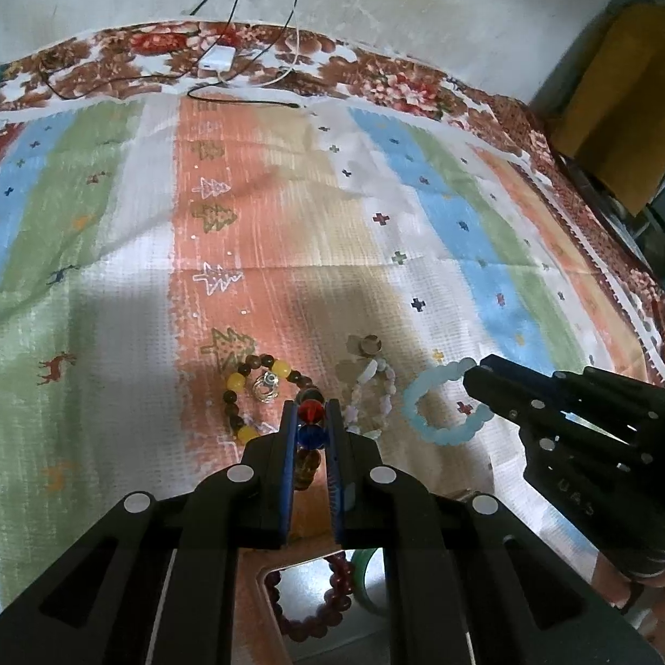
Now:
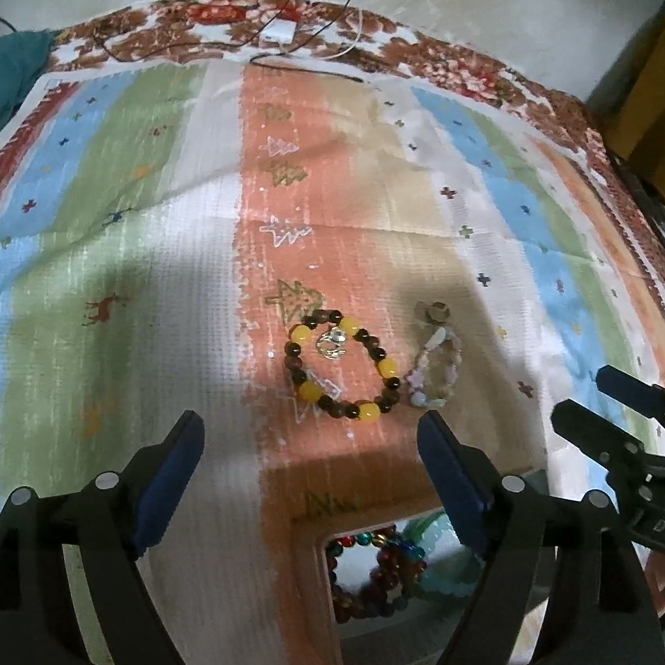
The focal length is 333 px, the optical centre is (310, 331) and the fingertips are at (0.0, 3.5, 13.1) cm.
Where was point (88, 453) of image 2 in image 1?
[56, 506]
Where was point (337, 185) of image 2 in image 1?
[268, 223]
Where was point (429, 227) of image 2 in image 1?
[361, 257]
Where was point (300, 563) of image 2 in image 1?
[254, 594]
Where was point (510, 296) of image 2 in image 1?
[446, 318]
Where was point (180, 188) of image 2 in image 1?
[116, 241]
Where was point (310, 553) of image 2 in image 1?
[255, 586]
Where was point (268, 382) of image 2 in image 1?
[209, 429]
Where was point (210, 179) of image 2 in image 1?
[143, 230]
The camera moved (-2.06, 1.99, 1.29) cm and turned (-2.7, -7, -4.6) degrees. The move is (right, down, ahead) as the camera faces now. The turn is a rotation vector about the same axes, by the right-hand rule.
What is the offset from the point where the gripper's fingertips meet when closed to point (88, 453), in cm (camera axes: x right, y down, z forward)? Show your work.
Match in image 1: (56, 506)
Lens distortion: too large to triangulate
Depth by eye: about 16.0 cm
Right of the camera: about -13.5 cm
Down from the camera: about 7.4 cm
Offset = (right, down, depth) - fingertips = (-13.5, 7.4, 16.0) - (0.0, 3.5, 13.1) = (-13.5, 3.9, 2.9) cm
Between the fingers? no
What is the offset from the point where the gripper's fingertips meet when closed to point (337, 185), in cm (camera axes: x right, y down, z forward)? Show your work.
Match in image 1: (268, 223)
Lens distortion: too large to triangulate
Depth by eye: about 30.3 cm
Right of the camera: about 2.7 cm
Down from the camera: about -14.3 cm
Offset = (right, down, depth) - fingertips = (2.7, -14.3, 30.3) - (0.0, 3.5, 13.1) = (2.7, -17.8, 17.2) cm
Between the fingers? no
